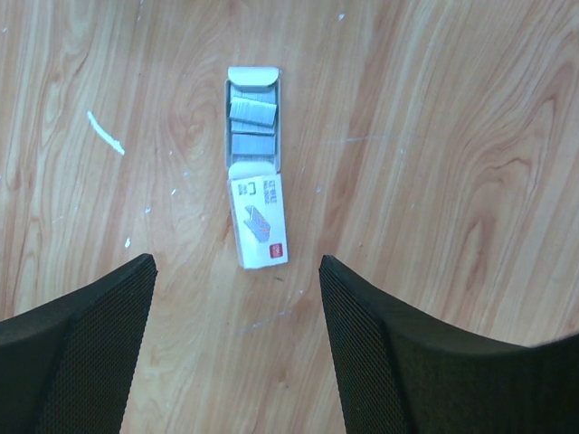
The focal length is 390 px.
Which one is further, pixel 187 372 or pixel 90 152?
pixel 187 372

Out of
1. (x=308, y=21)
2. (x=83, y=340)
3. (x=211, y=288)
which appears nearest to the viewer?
(x=83, y=340)

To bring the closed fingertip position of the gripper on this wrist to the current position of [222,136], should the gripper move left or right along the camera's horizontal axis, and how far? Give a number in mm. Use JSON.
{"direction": "left", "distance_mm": 22}

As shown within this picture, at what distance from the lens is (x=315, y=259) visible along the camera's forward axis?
10.24 inches

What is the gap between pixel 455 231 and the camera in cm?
26.4

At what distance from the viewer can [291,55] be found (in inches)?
9.30

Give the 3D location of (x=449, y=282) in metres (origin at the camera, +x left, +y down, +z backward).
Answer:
(-0.105, 0.044, -0.269)

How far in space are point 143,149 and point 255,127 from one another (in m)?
0.074

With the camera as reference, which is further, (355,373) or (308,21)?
(308,21)

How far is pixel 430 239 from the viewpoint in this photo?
0.864 feet

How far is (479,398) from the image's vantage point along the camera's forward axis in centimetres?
5.3

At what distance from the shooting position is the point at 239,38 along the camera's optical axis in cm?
23.2

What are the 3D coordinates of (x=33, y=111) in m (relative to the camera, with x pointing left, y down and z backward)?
(0.162, -0.067, -0.230)

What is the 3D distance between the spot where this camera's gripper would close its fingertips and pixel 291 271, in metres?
0.116

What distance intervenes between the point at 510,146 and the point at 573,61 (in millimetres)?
60

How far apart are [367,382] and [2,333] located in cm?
7.8

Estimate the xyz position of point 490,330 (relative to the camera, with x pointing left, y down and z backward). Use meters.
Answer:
(-0.136, 0.077, -0.278)

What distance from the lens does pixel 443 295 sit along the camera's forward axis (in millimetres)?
271

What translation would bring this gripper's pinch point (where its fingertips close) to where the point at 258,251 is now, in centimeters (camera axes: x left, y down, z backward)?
(-0.1, 0.2, -8.5)

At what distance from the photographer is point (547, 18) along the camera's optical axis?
0.244 meters

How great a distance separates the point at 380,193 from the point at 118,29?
0.191 meters

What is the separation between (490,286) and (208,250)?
0.189m

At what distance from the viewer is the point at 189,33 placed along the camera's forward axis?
229 millimetres

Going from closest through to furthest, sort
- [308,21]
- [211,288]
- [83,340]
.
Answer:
1. [83,340]
2. [308,21]
3. [211,288]

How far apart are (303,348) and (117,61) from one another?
0.732 feet

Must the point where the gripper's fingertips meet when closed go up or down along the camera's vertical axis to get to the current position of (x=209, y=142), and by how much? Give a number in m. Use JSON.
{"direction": "up", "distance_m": 0.066}
